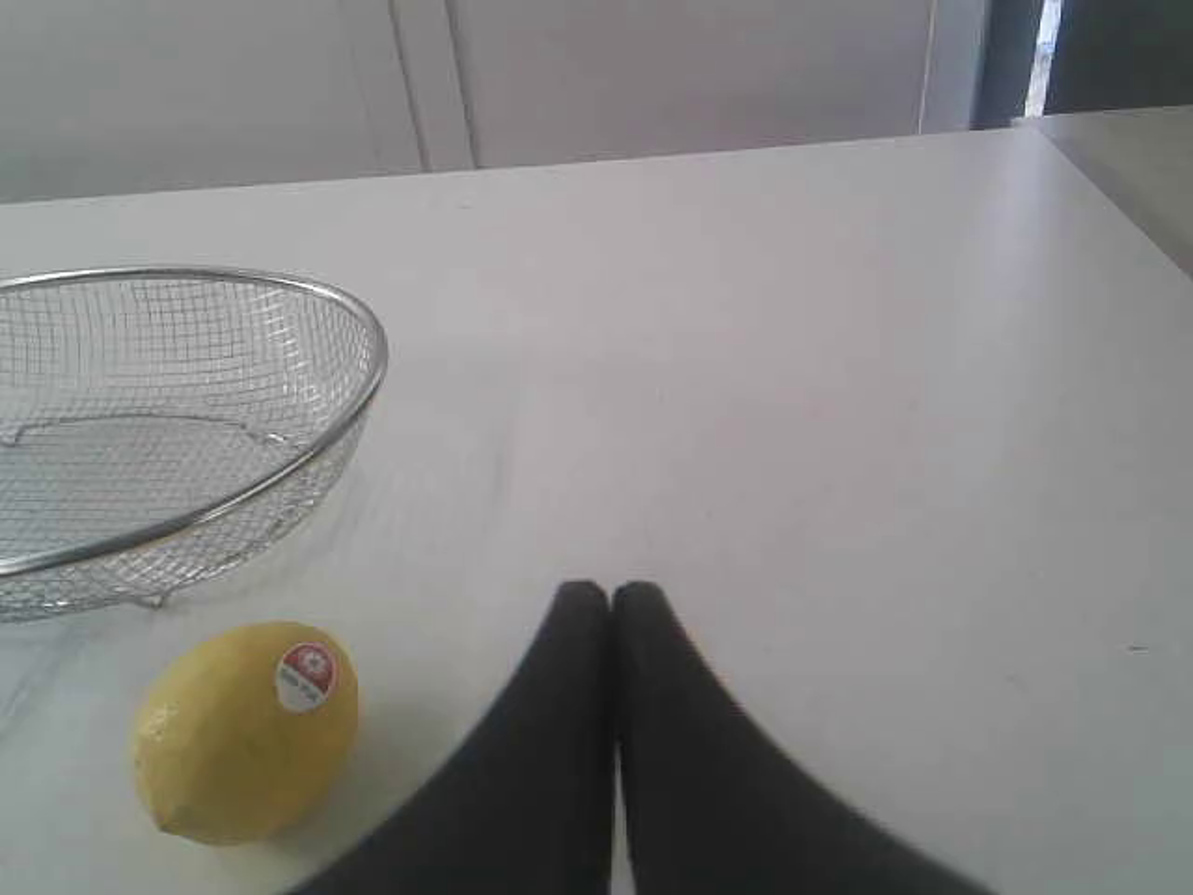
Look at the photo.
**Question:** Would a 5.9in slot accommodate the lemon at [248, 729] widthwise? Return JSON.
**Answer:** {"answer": true}

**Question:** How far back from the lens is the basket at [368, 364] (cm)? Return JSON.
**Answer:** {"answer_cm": 37.0}

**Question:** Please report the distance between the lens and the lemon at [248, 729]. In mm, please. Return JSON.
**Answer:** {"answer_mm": 247}

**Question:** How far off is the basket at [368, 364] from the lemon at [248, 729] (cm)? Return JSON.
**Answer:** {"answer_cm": 16.1}

